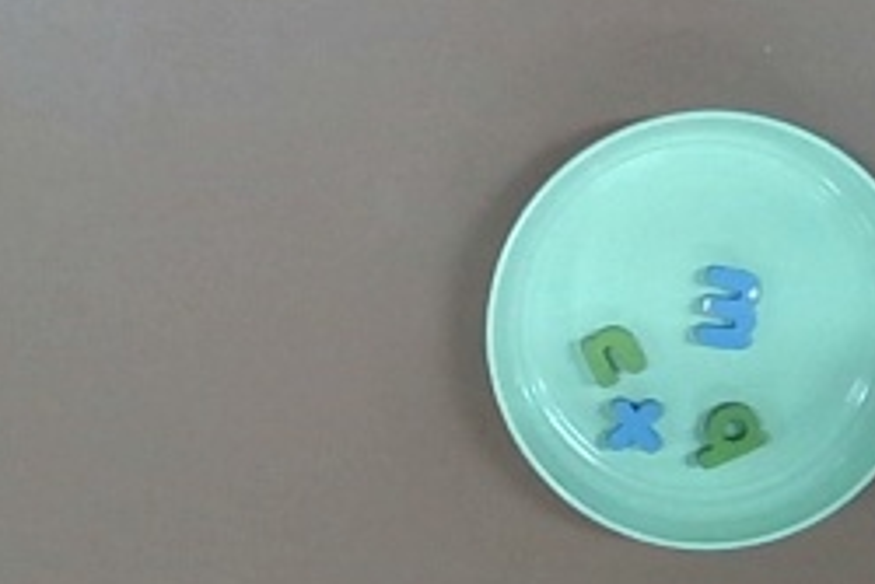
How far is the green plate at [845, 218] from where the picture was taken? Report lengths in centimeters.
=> 62.0 cm
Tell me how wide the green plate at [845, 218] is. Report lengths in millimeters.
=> 201 mm
